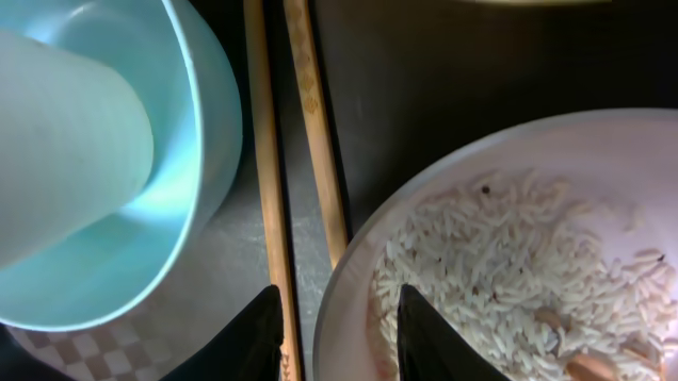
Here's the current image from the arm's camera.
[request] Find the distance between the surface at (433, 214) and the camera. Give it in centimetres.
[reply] 10.7
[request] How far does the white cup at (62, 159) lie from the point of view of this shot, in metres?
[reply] 0.087
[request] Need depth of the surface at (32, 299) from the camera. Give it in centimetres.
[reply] 10.2
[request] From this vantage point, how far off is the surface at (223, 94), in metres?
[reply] 0.099
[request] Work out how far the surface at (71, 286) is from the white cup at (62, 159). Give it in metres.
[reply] 0.047
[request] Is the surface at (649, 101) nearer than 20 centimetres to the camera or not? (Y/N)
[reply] Y
